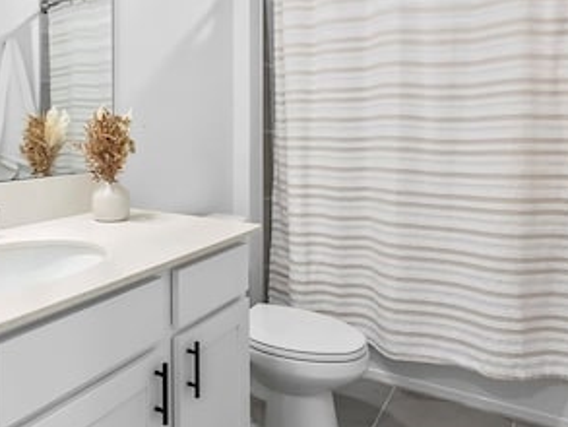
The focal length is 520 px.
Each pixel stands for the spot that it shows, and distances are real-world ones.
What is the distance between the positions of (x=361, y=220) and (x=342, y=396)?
2.52ft

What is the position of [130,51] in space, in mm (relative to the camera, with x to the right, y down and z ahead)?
(-550, -579, 1740)

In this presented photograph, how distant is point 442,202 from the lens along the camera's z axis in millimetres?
2199

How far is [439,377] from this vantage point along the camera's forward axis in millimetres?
2433

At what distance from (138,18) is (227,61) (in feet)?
2.17

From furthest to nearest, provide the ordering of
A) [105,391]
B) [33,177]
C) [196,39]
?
1. [196,39]
2. [33,177]
3. [105,391]

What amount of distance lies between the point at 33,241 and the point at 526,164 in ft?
5.65

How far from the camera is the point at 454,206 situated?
7.17ft

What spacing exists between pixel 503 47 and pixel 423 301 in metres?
1.03

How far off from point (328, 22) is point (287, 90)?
0.34 meters

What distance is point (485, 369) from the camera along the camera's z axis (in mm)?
2200

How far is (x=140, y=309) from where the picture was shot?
1031mm

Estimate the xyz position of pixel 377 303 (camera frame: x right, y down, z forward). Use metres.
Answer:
(0.37, 0.38, 2.37)

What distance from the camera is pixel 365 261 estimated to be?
2359 millimetres

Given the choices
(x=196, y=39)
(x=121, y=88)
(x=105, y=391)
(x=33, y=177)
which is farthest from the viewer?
(x=196, y=39)

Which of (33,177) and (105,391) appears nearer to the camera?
(105,391)

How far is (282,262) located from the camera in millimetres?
2544

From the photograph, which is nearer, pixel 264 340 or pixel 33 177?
pixel 33 177

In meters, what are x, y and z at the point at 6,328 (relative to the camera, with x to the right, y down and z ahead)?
(-0.41, 0.17, 0.71)

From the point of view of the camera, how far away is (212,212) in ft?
7.51

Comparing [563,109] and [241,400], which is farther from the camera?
[563,109]

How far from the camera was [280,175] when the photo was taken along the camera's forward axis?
2.50 metres

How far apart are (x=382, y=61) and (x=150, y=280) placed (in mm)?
1503
